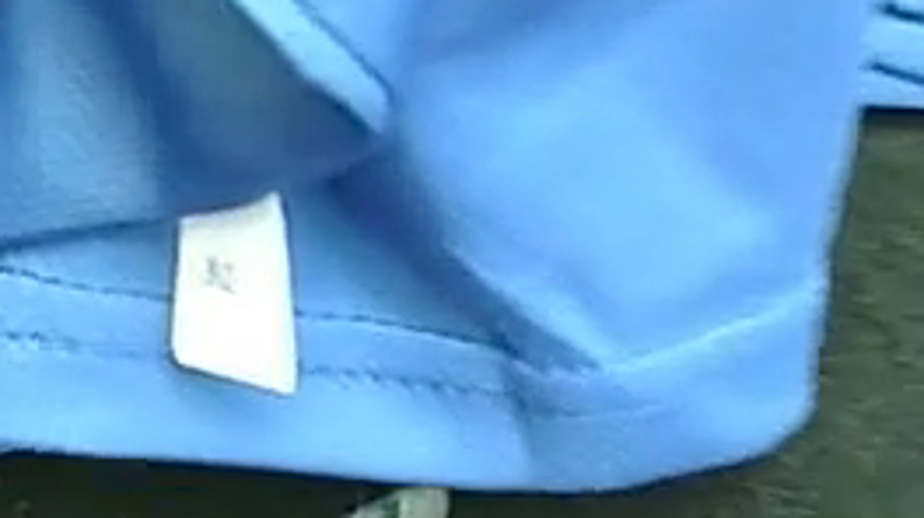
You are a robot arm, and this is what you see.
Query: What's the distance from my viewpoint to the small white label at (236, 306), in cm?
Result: I'd estimate 14.7cm.
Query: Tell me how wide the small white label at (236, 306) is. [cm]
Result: Something like 1.1cm.
